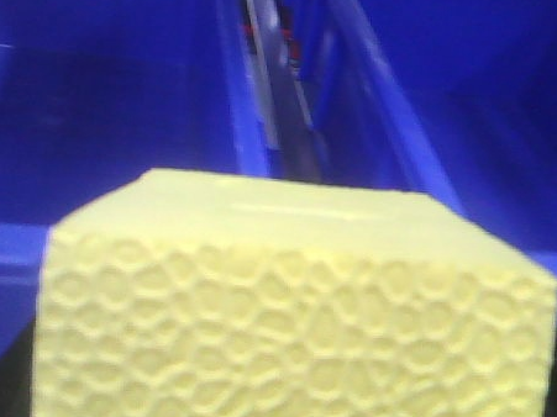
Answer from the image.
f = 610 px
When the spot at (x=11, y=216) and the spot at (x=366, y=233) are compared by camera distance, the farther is the spot at (x=11, y=216).
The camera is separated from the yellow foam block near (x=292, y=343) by 0.072 metres.
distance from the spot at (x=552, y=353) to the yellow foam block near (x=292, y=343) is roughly 0.035 metres
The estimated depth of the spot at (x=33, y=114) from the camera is 0.587 metres.
